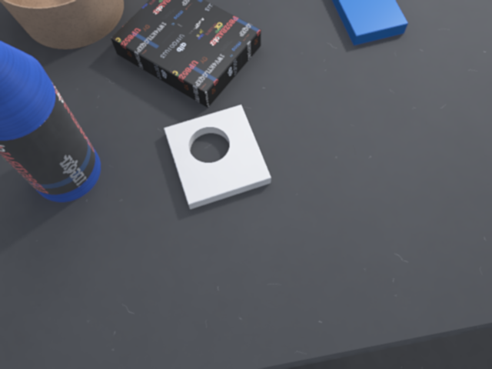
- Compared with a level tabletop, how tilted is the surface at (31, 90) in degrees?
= 66
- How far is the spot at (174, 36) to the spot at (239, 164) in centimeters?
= 13
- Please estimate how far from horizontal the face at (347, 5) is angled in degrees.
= 1
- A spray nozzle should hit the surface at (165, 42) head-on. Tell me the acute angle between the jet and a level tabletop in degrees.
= 90
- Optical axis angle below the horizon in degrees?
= 66
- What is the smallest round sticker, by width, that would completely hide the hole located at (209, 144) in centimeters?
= 3
